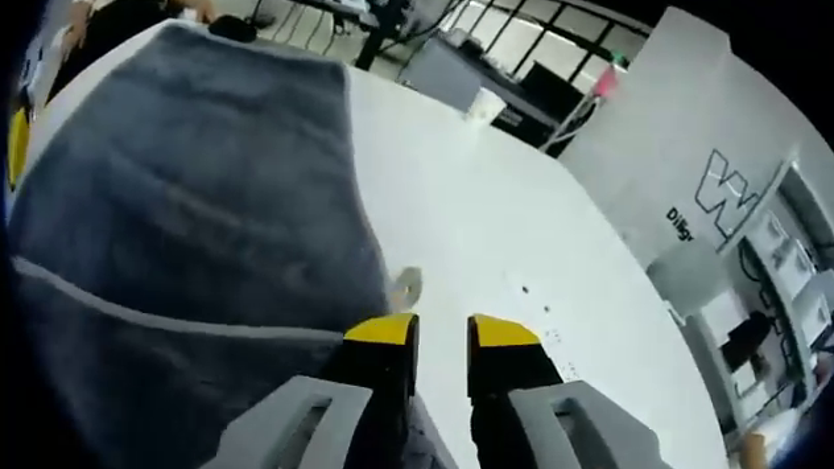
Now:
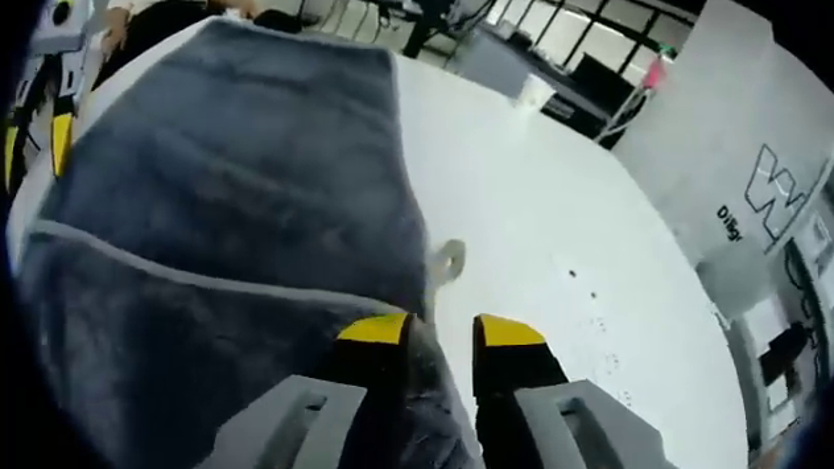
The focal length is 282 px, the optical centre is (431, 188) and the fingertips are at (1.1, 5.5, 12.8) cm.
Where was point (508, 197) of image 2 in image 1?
[461, 217]
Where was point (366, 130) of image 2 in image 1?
[319, 153]
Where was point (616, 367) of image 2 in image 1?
[575, 375]
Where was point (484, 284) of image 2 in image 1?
[441, 307]
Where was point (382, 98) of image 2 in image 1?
[334, 116]
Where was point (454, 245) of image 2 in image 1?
[411, 272]
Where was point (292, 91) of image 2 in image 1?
[246, 110]
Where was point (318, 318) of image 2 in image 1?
[289, 355]
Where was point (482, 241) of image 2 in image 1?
[437, 264]
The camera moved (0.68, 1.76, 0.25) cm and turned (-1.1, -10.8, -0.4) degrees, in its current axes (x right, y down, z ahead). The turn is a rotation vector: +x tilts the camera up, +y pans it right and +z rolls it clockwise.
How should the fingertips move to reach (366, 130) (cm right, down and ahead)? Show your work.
In image 1: (319, 153)
Lens distortion: small
With the camera's turn undone = (319, 153) rotated by (1.1, 10.8, 0.4) degrees = (377, 149)
Parallax in y = 149 - 130 = 19 px
Pixels from centre = 149 - 188 = -39 px
Depth = (focal length · move down - pixels from centre · move ahead) / parallax = (282 · 1.76 - (-39) · 0.25) / 19 = (496.32 - (-9.75)) / 19 = 506.07 / 19 = 26.6 cm
Right of the camera ≈ -6.4 cm
Down from the camera ≈ -5.7 cm
From the fingertips = (right, down, depth) - fingertips = (-6.4, -5.7, 26.6) - (1.1, 5.5, 12.8) = (-7.5, -11.2, 13.8) cm
Would the fingertips close on that exact spot? no
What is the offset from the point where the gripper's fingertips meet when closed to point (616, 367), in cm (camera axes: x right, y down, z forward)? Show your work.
In image 1: (575, 375)
Lens distortion: too large to triangulate
Depth ≈ 17.2 cm
Right of the camera ≈ 16.6 cm
Down from the camera ≈ 16.0 cm
From the fingertips = (right, down, depth) - fingertips = (16.6, 16.0, 17.2) - (1.1, 5.5, 12.8) = (15.5, 10.5, 4.4) cm
Would the fingertips close on that exact spot? no
